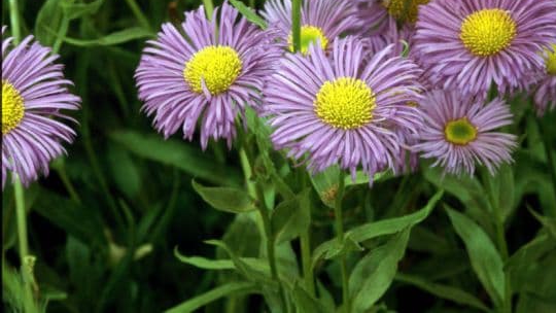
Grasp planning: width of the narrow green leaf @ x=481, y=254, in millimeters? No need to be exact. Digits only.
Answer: 9
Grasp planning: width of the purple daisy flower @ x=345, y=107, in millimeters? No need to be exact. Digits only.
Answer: 43
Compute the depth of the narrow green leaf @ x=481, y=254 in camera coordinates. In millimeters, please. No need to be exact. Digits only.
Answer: 526
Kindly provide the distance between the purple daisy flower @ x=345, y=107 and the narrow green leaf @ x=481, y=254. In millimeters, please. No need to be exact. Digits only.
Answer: 108
